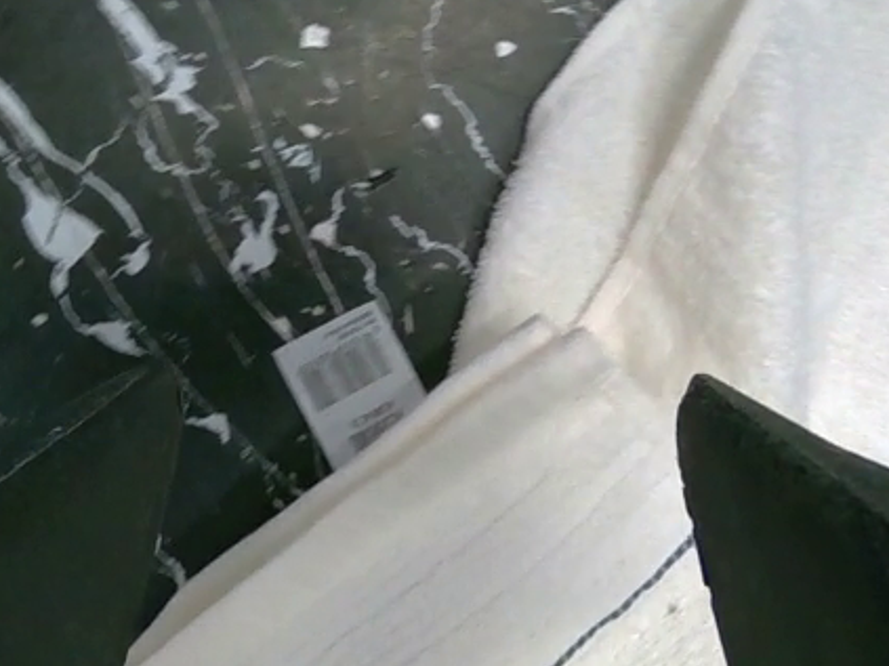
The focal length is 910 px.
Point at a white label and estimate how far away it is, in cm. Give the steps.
Pixel: (343, 364)
Endpoints: (303, 411), (405, 357)
Size in the image = sqrt((405 - 303)^2 + (411 - 357)^2) = 115 px
Actual size ≈ 3.0 cm
Distance from the camera = focal length * actual size / size in the image = 910 * 3.0 / 115 = 23.7 cm
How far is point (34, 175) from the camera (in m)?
0.223
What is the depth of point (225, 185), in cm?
23.0
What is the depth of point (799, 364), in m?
0.236
